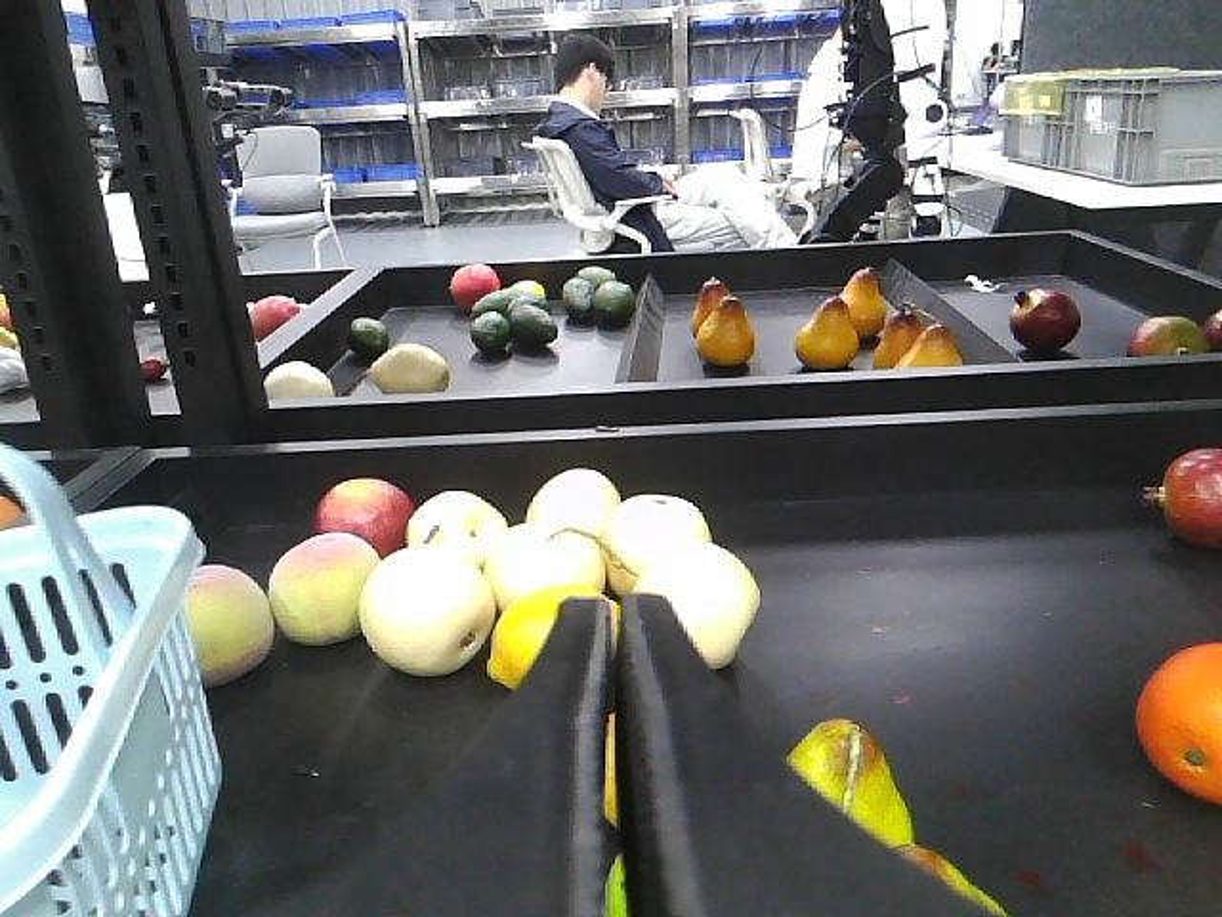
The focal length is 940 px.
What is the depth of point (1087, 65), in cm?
279.0
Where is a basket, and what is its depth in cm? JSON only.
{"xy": [107, 746], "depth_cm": 35.2}
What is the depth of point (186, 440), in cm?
94.3
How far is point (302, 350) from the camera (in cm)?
118.4
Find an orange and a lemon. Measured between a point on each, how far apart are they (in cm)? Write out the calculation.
Orange: at (1180, 696), depth ≈ 46.8 cm
Lemon: at (524, 629), depth ≈ 56.5 cm
Offset in the image plane ≈ 33.2 cm
Depth offset = 56.5 - 46.8 = 9.7 cm
Straight-line distance = √(offset in the image plane² + depth offset²) = √(33.2² + 9.7²) = 34.6 cm
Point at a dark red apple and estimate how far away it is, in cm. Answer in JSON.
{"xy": [1045, 319], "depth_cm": 113.1}
